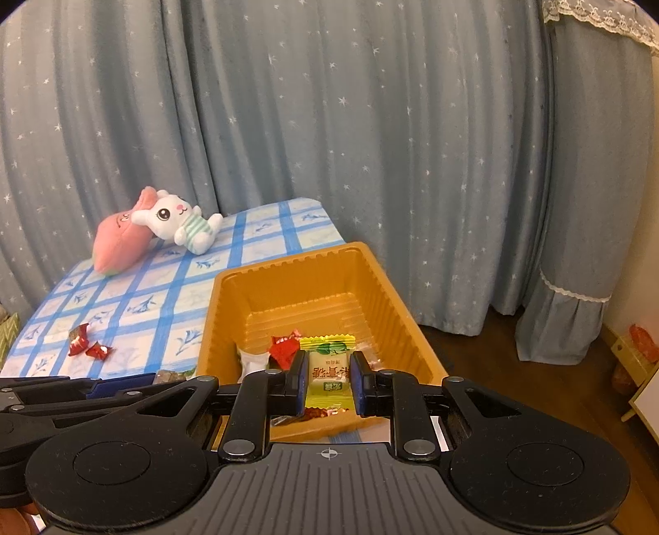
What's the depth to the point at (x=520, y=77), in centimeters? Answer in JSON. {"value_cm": 74.7}
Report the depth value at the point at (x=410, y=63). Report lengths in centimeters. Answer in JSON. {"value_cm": 74.9}
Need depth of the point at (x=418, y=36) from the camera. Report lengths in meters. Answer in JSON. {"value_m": 0.683}
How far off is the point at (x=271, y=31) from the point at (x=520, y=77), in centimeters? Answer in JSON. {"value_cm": 84.3}
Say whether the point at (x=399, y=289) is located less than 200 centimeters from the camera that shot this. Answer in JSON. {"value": true}
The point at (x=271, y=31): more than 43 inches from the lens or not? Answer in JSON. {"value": false}
